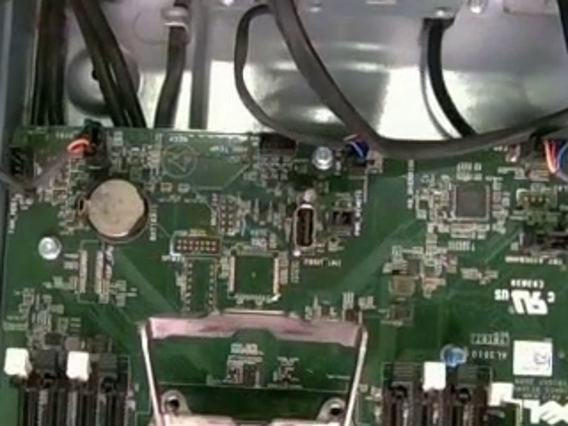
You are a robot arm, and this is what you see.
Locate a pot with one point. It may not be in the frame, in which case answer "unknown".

unknown

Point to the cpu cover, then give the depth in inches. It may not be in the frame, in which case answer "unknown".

column 252, row 336, 9.4 inches

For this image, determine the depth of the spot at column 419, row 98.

10.6 inches

